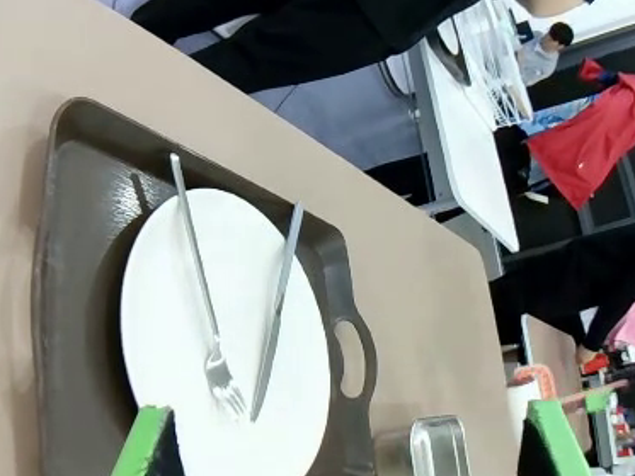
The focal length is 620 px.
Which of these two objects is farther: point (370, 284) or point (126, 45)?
point (370, 284)

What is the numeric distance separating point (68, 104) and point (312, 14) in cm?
93.9

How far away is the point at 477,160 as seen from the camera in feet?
5.228

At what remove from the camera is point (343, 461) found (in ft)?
1.961

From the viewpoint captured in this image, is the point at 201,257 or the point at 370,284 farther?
the point at 370,284

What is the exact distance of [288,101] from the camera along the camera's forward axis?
2600 mm

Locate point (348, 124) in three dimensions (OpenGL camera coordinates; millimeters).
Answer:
(152, 571, -3082)

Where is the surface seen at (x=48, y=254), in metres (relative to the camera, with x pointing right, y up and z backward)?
(-0.173, -0.010, -0.373)

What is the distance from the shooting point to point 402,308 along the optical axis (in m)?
0.842

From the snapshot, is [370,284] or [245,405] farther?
[370,284]

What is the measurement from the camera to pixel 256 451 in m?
0.473

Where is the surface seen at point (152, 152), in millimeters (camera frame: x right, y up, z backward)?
(-126, 65, -457)

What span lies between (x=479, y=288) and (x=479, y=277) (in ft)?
0.093

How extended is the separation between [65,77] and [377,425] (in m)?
0.501

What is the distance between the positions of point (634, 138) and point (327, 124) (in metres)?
1.402

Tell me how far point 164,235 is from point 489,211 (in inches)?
48.51

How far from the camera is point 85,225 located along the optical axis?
40.7 centimetres

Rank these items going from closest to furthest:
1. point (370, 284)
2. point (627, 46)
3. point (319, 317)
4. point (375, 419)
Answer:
1. point (319, 317)
2. point (375, 419)
3. point (370, 284)
4. point (627, 46)

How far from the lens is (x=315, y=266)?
0.655m

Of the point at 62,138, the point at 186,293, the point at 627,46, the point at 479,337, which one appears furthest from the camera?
the point at 627,46

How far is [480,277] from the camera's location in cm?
124.4

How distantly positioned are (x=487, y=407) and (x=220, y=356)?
2.435ft

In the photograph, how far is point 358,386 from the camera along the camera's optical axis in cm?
68.3
